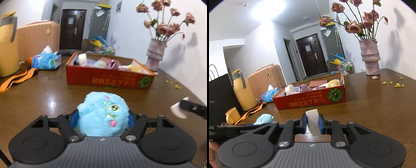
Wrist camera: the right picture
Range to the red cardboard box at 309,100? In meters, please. Its depth is about 0.380 meters.
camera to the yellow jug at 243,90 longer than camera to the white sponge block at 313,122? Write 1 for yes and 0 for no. 1
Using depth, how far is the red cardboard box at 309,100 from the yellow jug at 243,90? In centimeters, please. approx 51.6 centimeters
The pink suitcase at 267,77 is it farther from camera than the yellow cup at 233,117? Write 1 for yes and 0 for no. 1
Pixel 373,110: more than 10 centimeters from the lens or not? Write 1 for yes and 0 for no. 1
